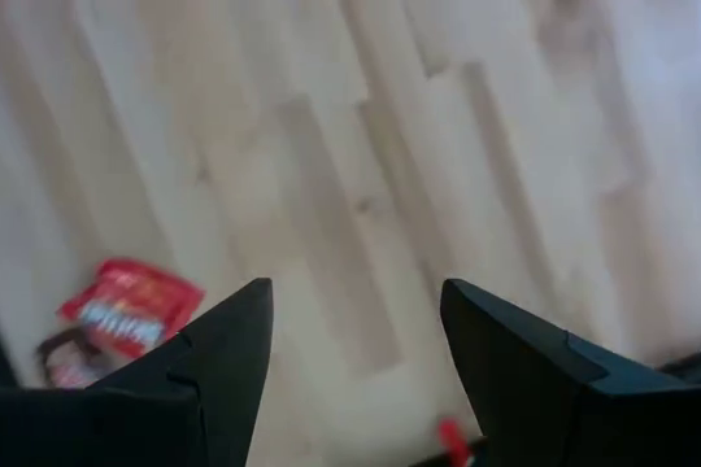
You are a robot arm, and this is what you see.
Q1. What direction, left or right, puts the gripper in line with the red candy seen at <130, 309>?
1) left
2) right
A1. 1) left

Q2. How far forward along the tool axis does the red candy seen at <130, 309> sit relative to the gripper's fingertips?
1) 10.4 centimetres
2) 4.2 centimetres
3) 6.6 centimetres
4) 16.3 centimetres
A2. 4) 16.3 centimetres

